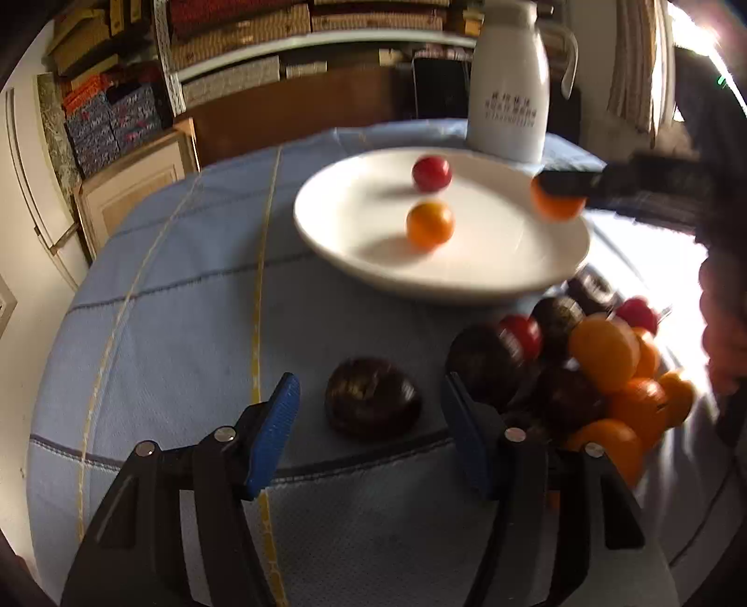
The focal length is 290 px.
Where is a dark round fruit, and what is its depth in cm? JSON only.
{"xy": [372, 398], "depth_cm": 12.3}
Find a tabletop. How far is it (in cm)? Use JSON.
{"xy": [187, 327], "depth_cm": 18.6}
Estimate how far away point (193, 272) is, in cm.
23.0
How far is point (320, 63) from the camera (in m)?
0.823
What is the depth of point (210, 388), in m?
0.152
